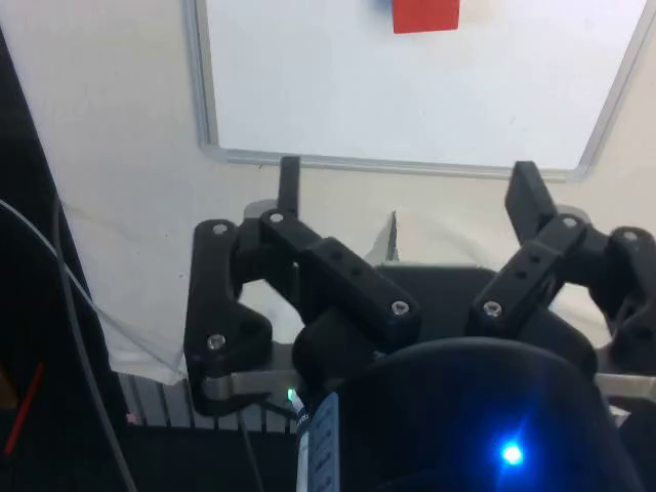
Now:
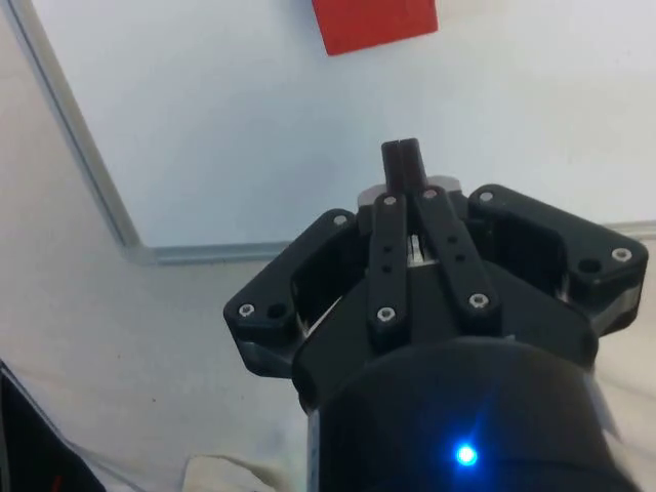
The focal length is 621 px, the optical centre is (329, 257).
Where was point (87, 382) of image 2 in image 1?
[134, 255]
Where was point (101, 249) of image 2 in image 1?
[187, 145]
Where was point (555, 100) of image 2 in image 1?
[515, 82]
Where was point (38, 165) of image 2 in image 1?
[165, 75]
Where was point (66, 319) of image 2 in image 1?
[138, 198]
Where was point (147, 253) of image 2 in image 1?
[221, 152]
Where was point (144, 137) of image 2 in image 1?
[249, 67]
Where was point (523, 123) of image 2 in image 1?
[493, 94]
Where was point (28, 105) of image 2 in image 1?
[176, 32]
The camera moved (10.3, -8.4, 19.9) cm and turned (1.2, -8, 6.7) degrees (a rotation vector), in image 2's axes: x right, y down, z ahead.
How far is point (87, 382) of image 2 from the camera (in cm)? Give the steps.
In image 1: (134, 255)
Lens distortion: small
Corrected for the turn = (134, 255) rotated by (-1.2, 8, -6.7) degrees = (227, 285)
Disparity in x = 227 - 87 = 140 px
Pixels from centre = 227 - 329 = -102 px
Depth = (focal length * move right - pixels from centre * move ahead) / disparity = (621 * 10.3 - (-102) * 19.9) / 140 = (6396.3 - (-2029.8)) / 140 = 8426.1 / 140 = 60.2 cm
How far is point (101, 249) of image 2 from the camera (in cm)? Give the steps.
In image 1: (187, 145)
Lens distortion: small
Corrected for the turn = (187, 145) rotated by (-1.2, 8, -6.7) degrees = (265, 173)
Disparity in x = 265 - 101 = 164 px
Pixels from centre = 265 - 329 = -64 px
Depth = (focal length * move right - pixels from centre * move ahead) / disparity = (621 * 10.3 - (-64) * 19.9) / 164 = (6396.3 - (-1273.6)) / 164 = 7669.9 / 164 = 46.8 cm
